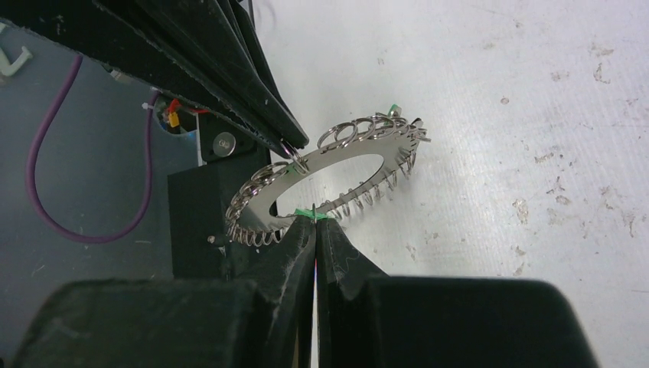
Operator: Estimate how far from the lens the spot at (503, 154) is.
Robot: 29.6 centimetres
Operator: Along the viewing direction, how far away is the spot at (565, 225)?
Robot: 27.1 centimetres
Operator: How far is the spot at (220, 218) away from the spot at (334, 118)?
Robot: 16.7 centimetres
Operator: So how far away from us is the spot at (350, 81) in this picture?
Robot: 35.5 centimetres
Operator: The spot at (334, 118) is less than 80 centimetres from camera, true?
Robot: yep
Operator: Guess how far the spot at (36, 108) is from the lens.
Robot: 51.3 centimetres
